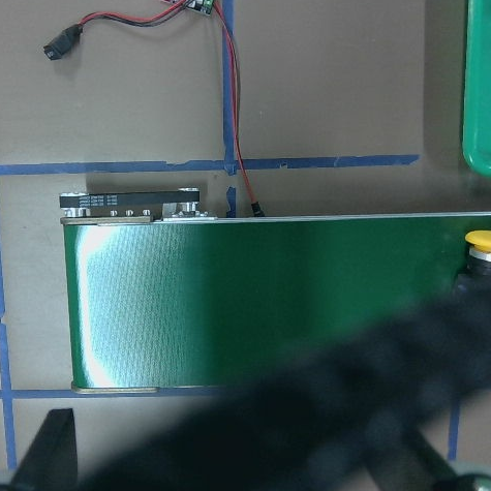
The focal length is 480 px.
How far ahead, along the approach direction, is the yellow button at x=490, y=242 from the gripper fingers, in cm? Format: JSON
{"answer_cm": 25.2}
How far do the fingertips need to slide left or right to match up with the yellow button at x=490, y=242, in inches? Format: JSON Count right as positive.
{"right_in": 9.8}
